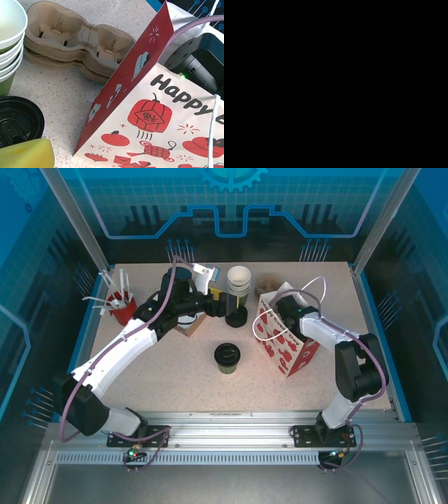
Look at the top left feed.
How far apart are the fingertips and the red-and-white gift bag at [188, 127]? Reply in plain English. From the fingertips, the distance to the red-and-white gift bag at [188, 127] comes to 17.1 centimeters.
